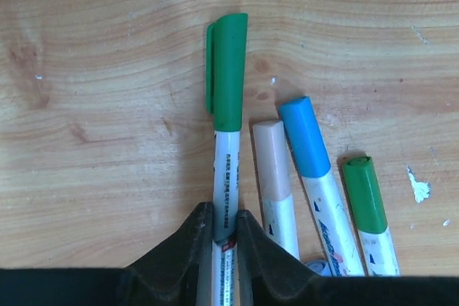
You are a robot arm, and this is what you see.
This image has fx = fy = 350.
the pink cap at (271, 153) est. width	1.2 cm
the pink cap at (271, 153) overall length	3.2 cm
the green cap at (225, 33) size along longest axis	4.0 cm
